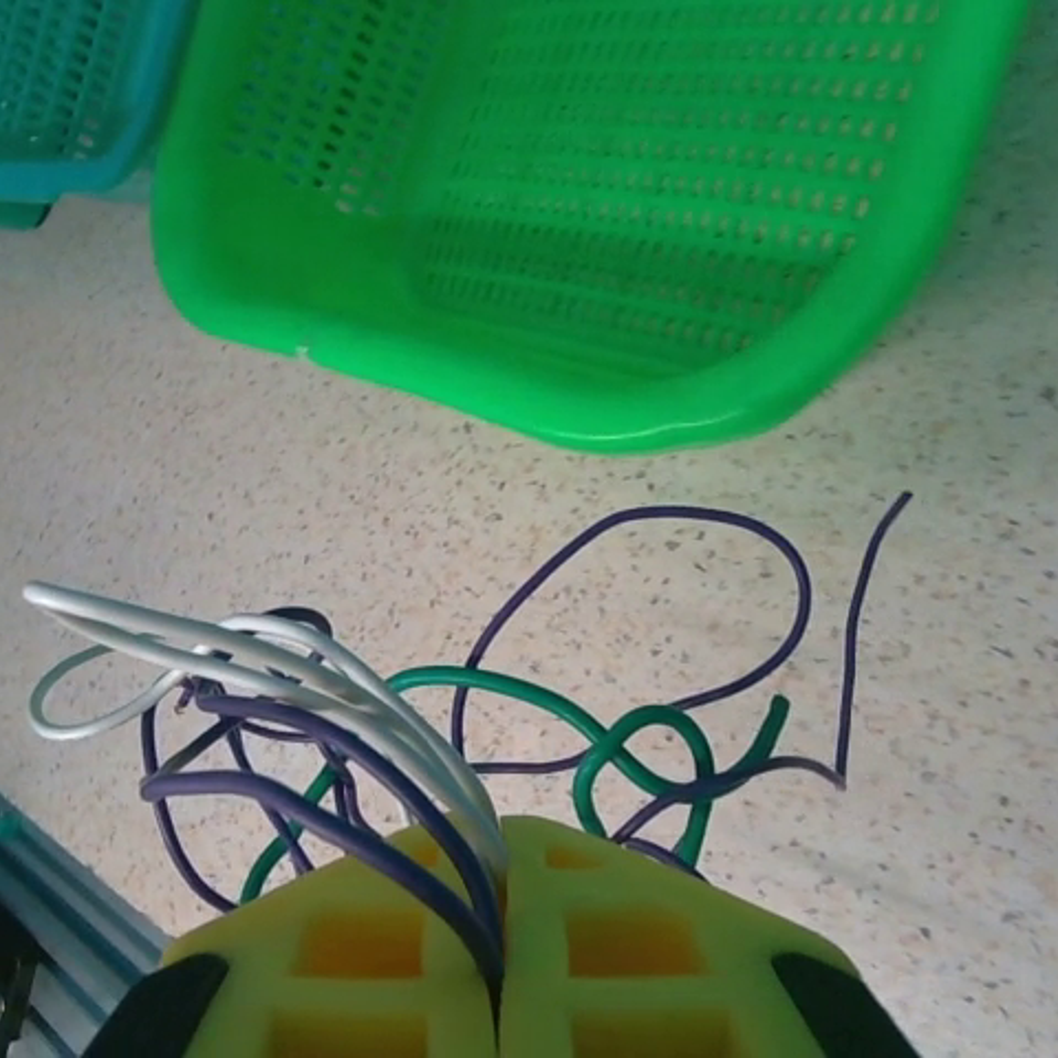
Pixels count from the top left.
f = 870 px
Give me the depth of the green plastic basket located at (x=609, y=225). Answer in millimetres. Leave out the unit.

302

